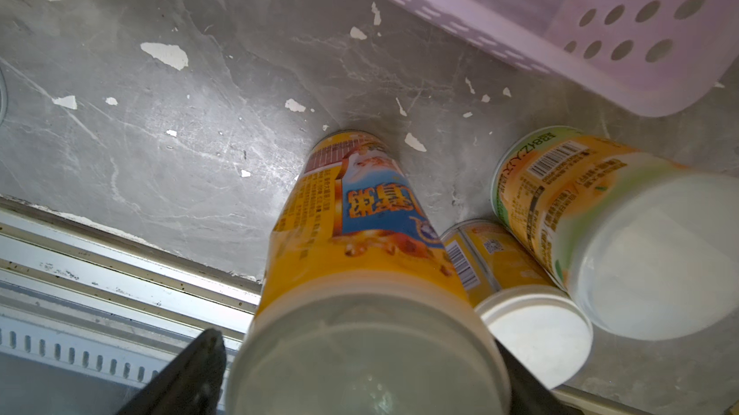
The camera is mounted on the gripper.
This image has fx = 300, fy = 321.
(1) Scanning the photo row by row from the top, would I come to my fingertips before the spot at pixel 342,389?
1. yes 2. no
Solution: 1
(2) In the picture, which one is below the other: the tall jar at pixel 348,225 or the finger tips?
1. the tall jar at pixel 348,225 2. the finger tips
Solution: 2
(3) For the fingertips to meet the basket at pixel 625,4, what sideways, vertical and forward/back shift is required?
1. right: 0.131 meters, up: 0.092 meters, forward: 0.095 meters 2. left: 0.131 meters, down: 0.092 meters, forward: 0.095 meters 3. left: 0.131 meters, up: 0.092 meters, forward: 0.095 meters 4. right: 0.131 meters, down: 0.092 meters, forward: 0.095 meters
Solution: 1
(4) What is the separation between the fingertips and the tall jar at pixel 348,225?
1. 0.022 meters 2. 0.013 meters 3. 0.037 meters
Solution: 3
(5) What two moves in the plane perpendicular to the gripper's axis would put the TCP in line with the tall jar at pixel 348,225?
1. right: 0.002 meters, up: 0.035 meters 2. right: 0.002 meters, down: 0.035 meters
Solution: 1
